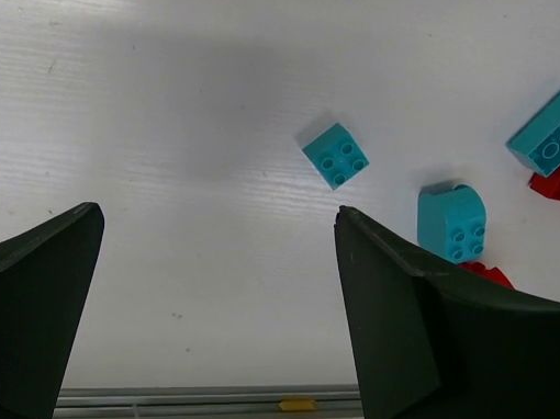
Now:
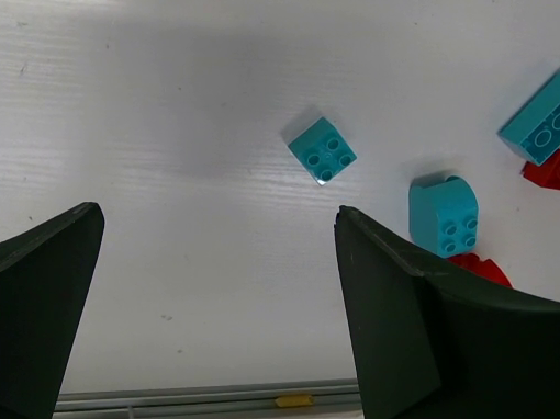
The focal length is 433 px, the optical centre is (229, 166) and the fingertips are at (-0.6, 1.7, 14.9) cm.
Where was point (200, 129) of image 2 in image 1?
[216, 131]
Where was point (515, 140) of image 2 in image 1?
[523, 152]
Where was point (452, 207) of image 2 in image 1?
[461, 215]
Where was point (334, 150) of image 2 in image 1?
[347, 155]
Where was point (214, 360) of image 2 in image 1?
[221, 360]
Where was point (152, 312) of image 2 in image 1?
[161, 309]
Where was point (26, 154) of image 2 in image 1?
[50, 149]
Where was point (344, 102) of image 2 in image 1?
[357, 110]
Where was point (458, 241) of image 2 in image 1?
[465, 249]
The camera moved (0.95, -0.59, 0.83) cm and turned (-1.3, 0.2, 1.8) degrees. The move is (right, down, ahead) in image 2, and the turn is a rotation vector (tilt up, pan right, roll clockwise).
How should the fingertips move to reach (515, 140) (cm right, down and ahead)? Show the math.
In image 1: (523, 152)
Lens distortion: small
Without the rotation = (523, 152) rotated by (1.3, -0.2, -1.8) degrees = (520, 133)
Disparity in y = 133 - 140 = -7 px, too small to triangulate
Depth: about 30.9 cm
Right of the camera: about 20.7 cm
Down from the camera: about -1.8 cm
Offset = (right, down, depth) - fingertips = (20.7, -1.8, 30.9) - (-0.6, 1.7, 14.9) = (21.3, -3.5, 16.0) cm
If I closed now, would that point be between the fingertips? no
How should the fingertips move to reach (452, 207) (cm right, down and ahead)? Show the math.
In image 1: (461, 215)
Lens distortion: small
Without the rotation = (461, 215) rotated by (1.3, -0.2, -1.8) degrees = (460, 198)
Disparity in y = 198 - 207 = -9 px, too small to triangulate
Depth: about 30.0 cm
Right of the camera: about 15.6 cm
Down from the camera: about 2.9 cm
Offset = (right, down, depth) - fingertips = (15.6, 2.9, 30.0) - (-0.6, 1.7, 14.9) = (16.2, 1.2, 15.1) cm
If I closed now, would that point be between the fingertips? no
